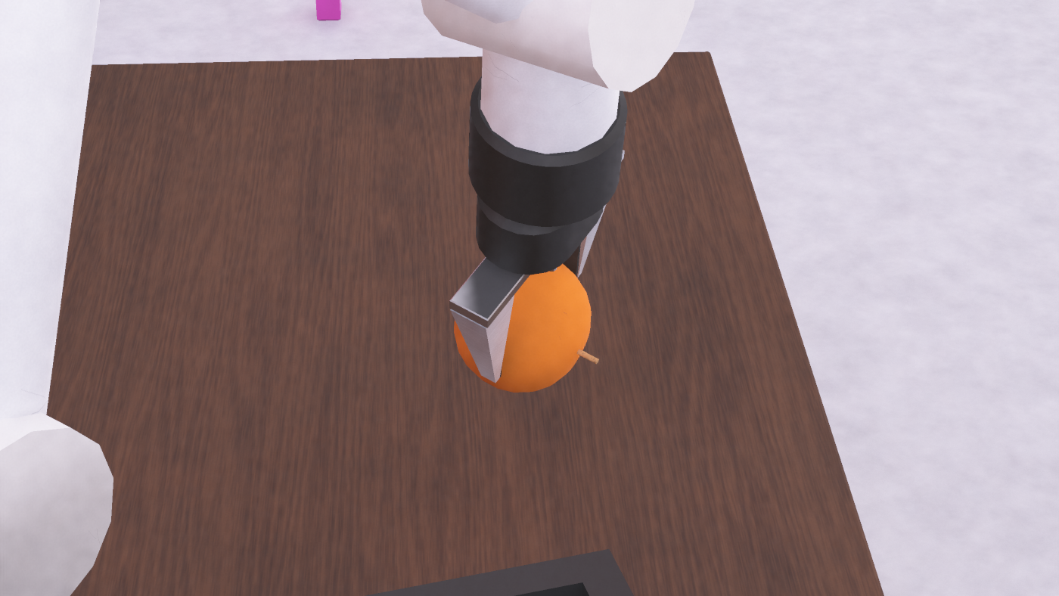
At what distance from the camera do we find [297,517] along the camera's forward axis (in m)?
0.92

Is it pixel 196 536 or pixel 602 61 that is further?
pixel 196 536

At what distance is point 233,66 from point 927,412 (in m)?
1.20

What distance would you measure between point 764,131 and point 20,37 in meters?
2.42

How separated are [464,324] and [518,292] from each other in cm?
5.5

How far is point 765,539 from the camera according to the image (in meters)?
0.90

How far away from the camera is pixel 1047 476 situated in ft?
7.16

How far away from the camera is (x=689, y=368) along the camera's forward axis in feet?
3.37

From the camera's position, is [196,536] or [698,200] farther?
[698,200]

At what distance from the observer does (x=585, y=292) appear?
87.8 cm

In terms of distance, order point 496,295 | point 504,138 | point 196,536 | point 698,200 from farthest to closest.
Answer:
1. point 698,200
2. point 196,536
3. point 496,295
4. point 504,138

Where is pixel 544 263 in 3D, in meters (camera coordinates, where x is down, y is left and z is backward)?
(-0.014, -0.006, -0.797)

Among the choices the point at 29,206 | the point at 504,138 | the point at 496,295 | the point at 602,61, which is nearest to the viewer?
the point at 29,206

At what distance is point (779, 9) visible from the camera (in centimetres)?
331.0

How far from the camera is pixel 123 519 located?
3.008 ft

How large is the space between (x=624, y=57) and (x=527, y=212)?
10.2 centimetres

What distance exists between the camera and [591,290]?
3.592ft

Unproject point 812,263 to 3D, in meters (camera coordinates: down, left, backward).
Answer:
(-0.046, -0.378, -2.583)

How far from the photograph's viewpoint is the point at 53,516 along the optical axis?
0.61 metres

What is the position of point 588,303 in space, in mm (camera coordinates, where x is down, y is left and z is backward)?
(3, -27, -876)

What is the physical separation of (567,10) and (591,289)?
0.44 meters

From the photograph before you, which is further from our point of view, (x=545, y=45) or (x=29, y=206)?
(x=545, y=45)

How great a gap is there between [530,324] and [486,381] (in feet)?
0.14
